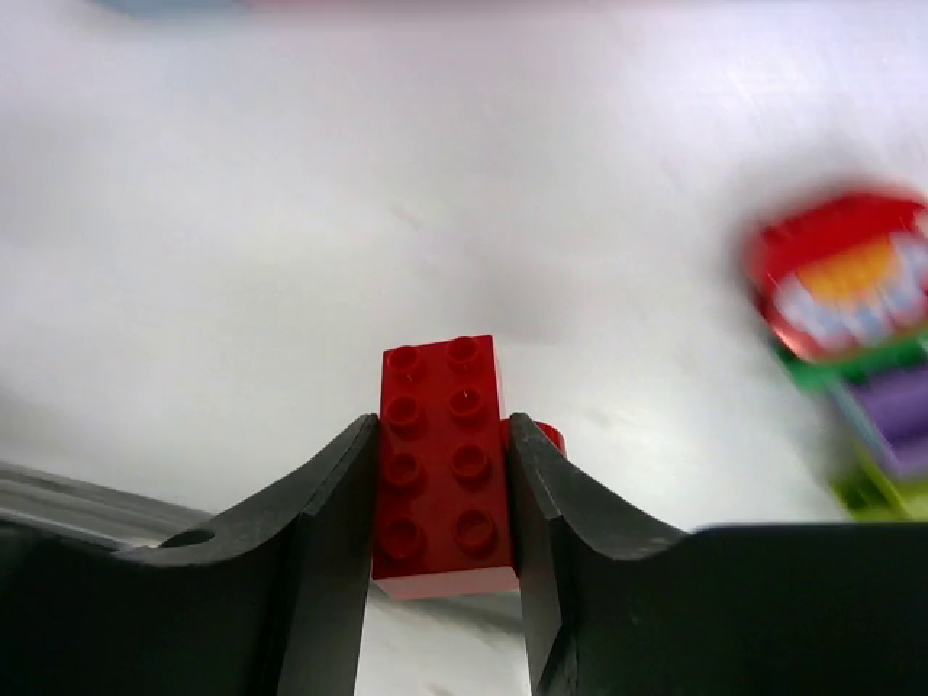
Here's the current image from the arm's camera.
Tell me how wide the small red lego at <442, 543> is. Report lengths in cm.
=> 2.8 centimeters
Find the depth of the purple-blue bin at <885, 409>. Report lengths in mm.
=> Around 218 millimeters.
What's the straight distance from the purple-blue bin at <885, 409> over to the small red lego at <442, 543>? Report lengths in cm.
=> Looks like 19.3 centimeters.
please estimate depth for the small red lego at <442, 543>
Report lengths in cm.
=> Depth: 11.9 centimeters.
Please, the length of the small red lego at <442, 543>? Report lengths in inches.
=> Probably 2.6 inches.
